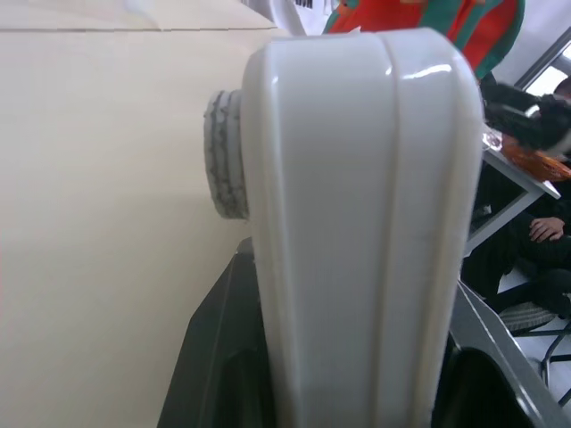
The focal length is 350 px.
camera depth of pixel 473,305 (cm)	7.1
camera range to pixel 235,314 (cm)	6.5
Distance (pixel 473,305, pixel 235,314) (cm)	4.8
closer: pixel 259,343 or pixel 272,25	pixel 259,343
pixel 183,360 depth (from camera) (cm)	5.8
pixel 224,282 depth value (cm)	7.2
